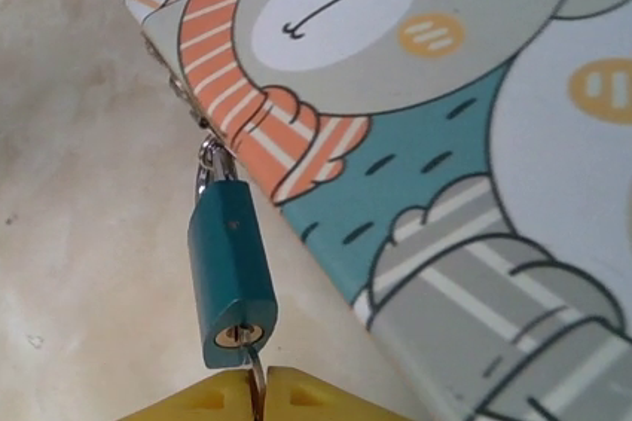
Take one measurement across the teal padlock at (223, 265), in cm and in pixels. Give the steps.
Physical span: about 1.2 cm
Endpoints: (192, 270), (266, 260)
Span in pixels = sqrt((266 - 192)^2 + (270 - 260)^2) = 75 px
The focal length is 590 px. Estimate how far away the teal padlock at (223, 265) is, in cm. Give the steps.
Depth = focal length * physical span / span in pixels = 590 * 1.2 / 75 = 9.4 cm
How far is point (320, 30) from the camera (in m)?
0.077
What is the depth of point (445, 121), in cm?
6.3
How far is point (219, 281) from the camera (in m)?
0.092
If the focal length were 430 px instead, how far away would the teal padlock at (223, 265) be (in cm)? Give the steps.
Depth = focal length * physical span / span in pixels = 430 * 1.2 / 75 = 6.9 cm
